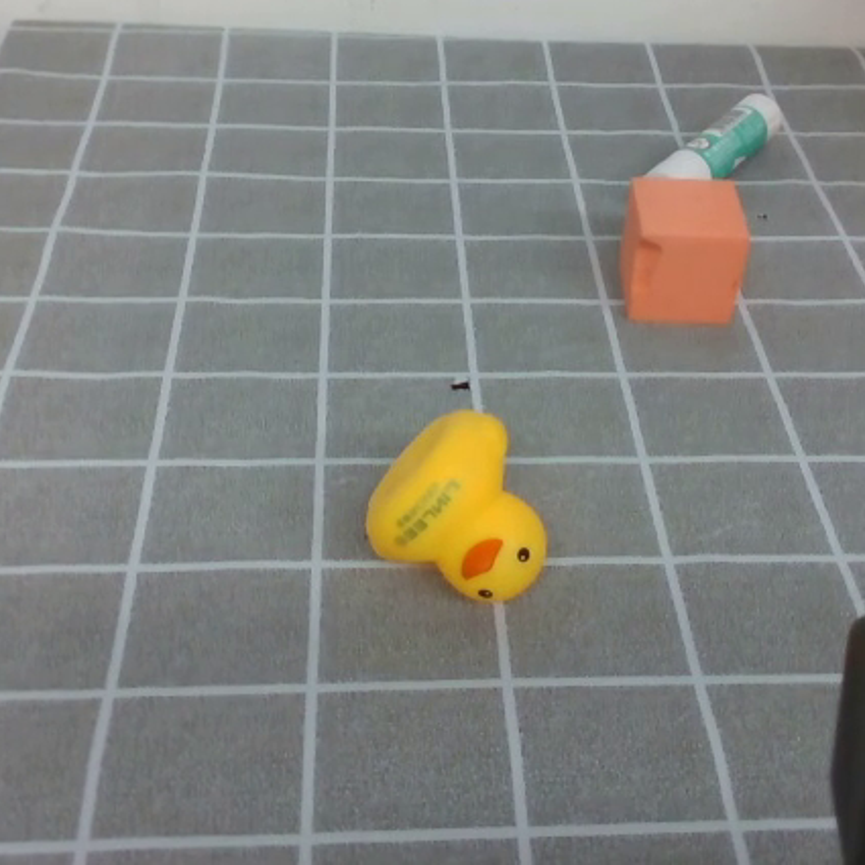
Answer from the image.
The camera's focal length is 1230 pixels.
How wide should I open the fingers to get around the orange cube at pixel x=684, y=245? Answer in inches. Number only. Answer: 1.7
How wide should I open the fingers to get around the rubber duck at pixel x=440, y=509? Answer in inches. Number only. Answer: 1.8
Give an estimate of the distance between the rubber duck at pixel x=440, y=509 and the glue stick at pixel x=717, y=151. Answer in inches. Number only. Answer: 9.1
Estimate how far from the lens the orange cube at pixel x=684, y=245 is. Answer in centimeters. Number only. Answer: 41.1
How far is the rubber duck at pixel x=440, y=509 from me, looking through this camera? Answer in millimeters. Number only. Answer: 326
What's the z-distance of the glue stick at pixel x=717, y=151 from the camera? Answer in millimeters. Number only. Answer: 486
